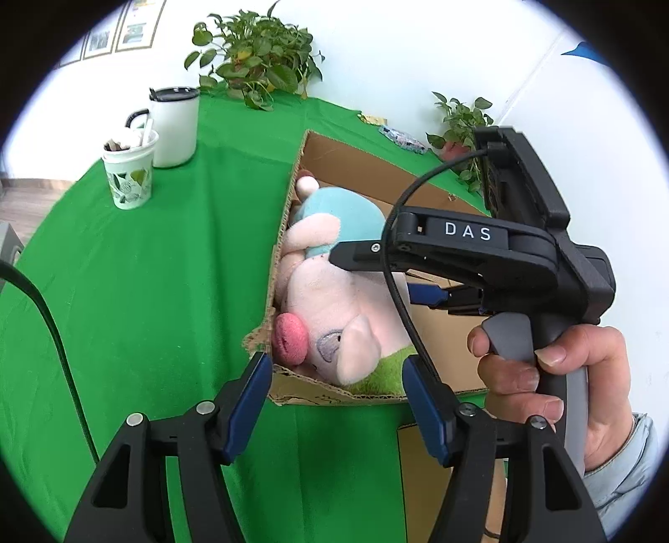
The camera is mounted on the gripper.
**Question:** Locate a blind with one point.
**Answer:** I don't see any blind in this image.

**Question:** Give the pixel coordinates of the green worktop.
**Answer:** column 146, row 293

